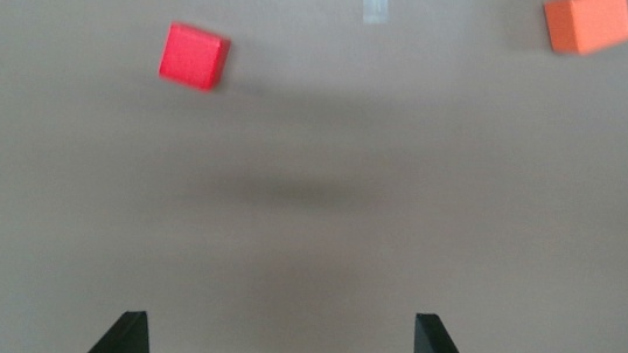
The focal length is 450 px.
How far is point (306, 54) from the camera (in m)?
0.454
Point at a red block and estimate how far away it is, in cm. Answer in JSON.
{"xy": [195, 53], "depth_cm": 40.8}
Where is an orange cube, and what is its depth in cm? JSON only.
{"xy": [590, 19], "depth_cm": 40.3}
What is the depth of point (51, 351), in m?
0.544
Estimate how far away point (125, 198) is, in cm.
49.2
